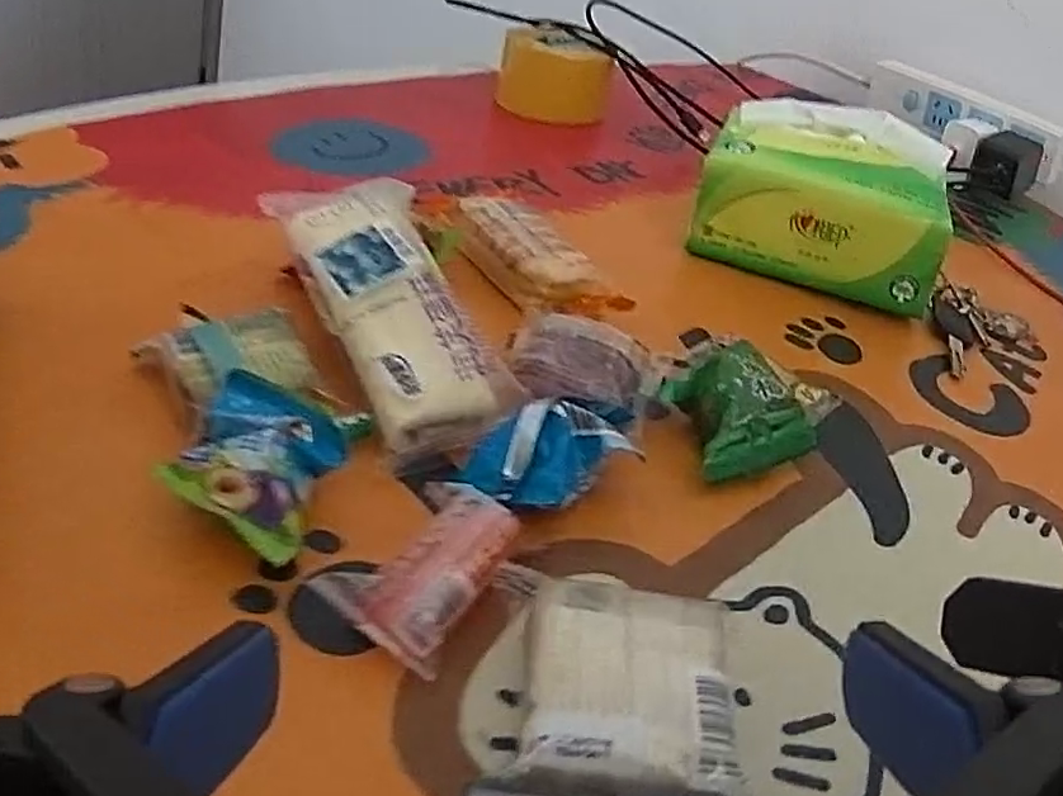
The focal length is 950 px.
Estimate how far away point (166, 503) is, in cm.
27.7
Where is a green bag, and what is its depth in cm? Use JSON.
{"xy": [747, 407], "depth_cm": 33.1}
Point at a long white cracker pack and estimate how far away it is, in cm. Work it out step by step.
Pixel: (392, 309)
Edges: (338, 343), (450, 287)
Size in the image = √((450 − 338)² + (343 − 287)²) = 125 px
Real size ≈ 4.3 cm
Distance from the camera = focal length × real size / size in the image = 950 × 4.3 / 125 = 32.7 cm
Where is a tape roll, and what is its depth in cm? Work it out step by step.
Pixel: (553, 71)
Edges: (499, 68), (610, 89)
Size in the image = √((610 − 499)² + (89 − 68)²) = 113 px
Real size ≈ 7.9 cm
Distance from the camera = focal length × real size / size in the image = 950 × 7.9 / 113 = 66.4 cm
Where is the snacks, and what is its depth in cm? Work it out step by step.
Pixel: (436, 373)
Edges: (336, 342), (448, 285)
Size in the image = √((448 − 336)² + (342 − 285)²) = 126 px
Real size ≈ 4.4 cm
Distance from the camera = focal length × real size / size in the image = 950 × 4.4 / 126 = 33.2 cm
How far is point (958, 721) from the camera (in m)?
0.104
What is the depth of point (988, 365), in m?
0.468
